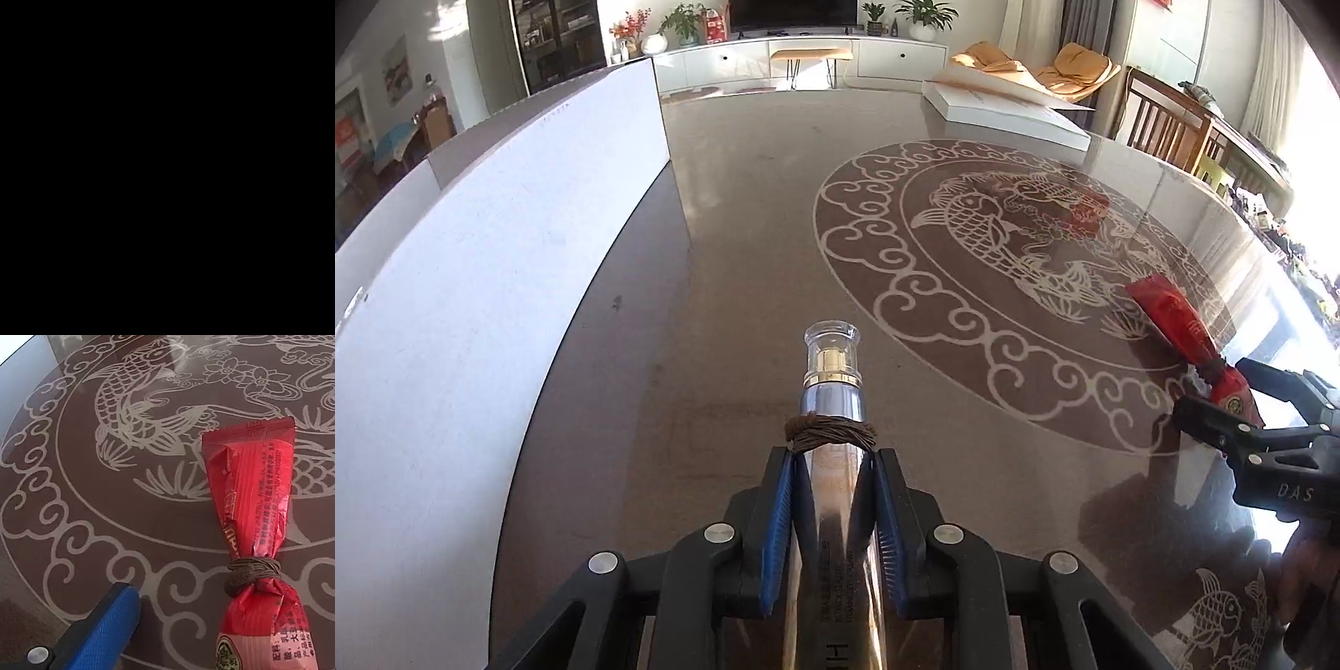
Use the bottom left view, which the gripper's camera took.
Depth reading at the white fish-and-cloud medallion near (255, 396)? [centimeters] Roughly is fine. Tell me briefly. The camera is 18 cm from the white fish-and-cloud medallion near (255, 396).
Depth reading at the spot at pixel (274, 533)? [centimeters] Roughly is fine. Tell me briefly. The camera is 10 cm from the spot at pixel (274, 533).
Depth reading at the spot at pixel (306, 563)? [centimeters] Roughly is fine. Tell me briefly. The camera is 11 cm from the spot at pixel (306, 563).
